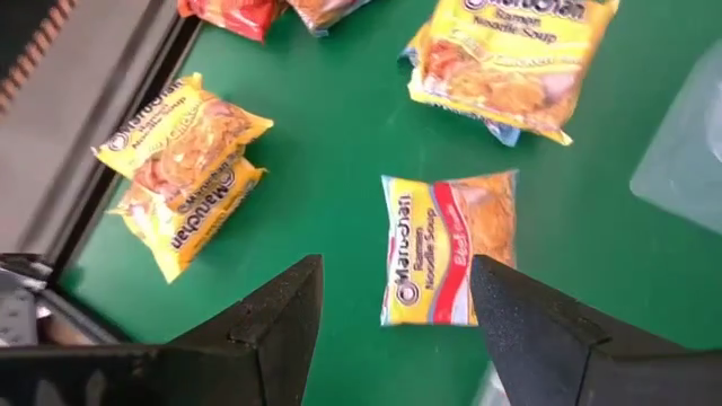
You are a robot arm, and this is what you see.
How far is the spot at pixel (618, 79) from me, looking through this camera? Report lengths in cm. Its depth is about 33.8cm.
Looking at this photo, is the spot at pixel (483, 258) or the yellow-pink packet seen at (450, 248) farther from where the picture was taken? the yellow-pink packet seen at (450, 248)
Which sits closer to the camera, the large yellow packet seen at (513, 61) or the spot at pixel (269, 196), in this frame? the large yellow packet seen at (513, 61)
what's the real distance the yellow-pink packet seen at (450, 248) to the large yellow packet seen at (513, 61)
Report lengths in cm. About 16.8cm.
How far from the spot at pixel (658, 265) is the spot at pixel (269, 196)? Report lengths in cm. It's about 37.0cm.
